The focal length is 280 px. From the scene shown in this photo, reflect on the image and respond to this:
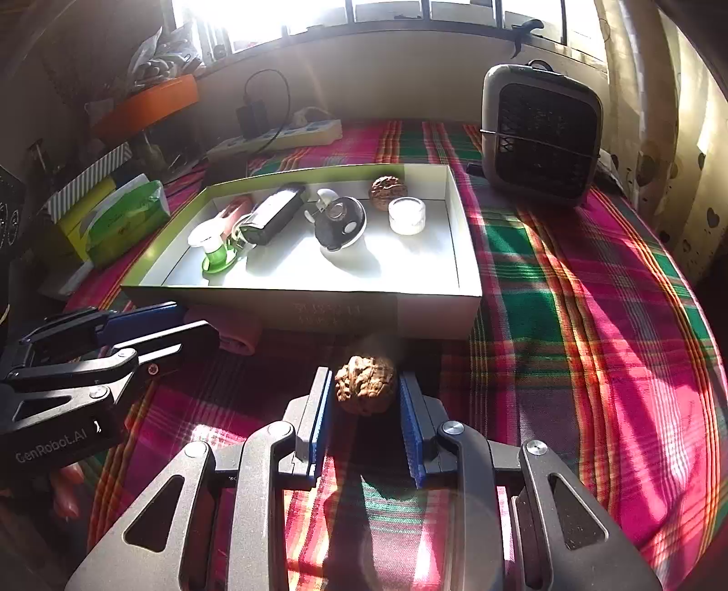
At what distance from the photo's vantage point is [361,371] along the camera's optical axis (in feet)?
0.361

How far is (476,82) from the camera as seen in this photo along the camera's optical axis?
1.197 ft

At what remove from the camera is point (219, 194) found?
0.817 feet

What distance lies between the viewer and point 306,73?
1.331 feet

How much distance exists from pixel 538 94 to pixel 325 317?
0.245 meters

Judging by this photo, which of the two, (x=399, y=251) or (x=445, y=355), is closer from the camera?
(x=445, y=355)

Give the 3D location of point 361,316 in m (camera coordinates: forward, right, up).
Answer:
(0.132, 0.000, -0.005)

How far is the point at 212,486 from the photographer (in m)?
0.057

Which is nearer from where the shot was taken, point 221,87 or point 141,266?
point 141,266

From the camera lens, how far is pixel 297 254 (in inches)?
7.89

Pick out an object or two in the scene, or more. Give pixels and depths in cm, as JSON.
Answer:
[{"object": "box", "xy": [436, 308], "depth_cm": 12.2}, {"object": "walnut", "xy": [365, 384], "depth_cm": 10.7}]

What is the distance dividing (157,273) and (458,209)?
0.791 ft

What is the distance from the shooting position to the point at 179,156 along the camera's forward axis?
462mm

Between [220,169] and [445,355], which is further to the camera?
[220,169]

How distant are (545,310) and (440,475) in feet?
0.424

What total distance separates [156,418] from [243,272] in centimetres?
12.2

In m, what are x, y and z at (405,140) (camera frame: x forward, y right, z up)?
(0.362, 0.064, 0.244)

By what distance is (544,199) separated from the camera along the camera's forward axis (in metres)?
0.214
